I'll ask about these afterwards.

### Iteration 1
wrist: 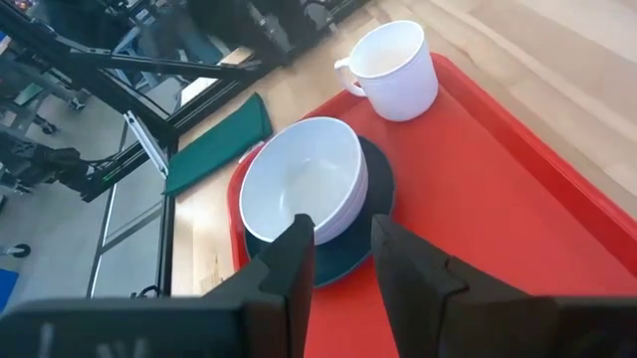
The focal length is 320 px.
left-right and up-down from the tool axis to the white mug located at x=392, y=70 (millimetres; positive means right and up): (67, 44)

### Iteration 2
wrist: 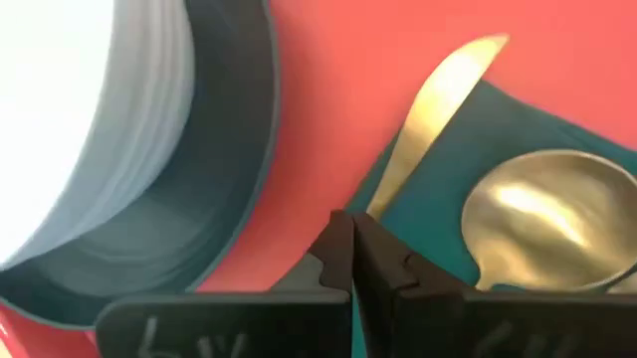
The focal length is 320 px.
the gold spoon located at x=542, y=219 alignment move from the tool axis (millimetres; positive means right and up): (70, 2)
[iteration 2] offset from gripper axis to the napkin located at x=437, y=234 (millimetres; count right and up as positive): (36, -9)
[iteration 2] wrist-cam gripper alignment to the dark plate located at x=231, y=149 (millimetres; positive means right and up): (-51, 16)
